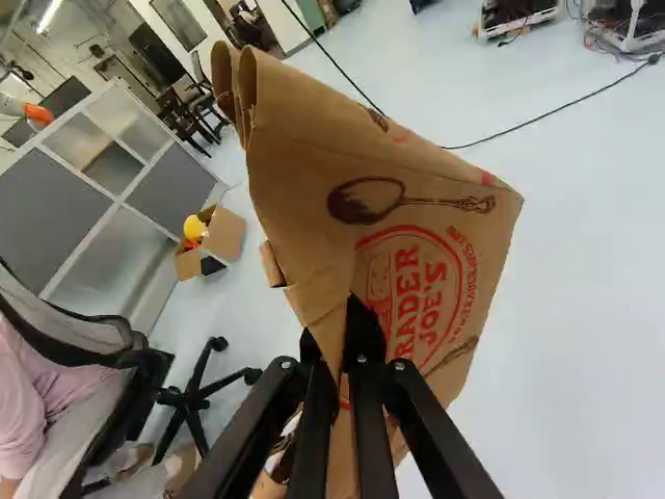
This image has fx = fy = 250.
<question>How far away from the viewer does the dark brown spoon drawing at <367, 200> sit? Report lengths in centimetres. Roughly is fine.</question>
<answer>15</answer>
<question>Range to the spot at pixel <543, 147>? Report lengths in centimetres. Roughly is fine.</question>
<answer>124</answer>
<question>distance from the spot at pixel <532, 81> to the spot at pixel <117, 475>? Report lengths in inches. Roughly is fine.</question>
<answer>113</answer>
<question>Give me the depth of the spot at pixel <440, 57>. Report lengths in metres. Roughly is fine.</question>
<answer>2.35</answer>
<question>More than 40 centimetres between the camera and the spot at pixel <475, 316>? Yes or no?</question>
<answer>No</answer>
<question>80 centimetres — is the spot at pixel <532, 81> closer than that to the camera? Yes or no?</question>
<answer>No</answer>
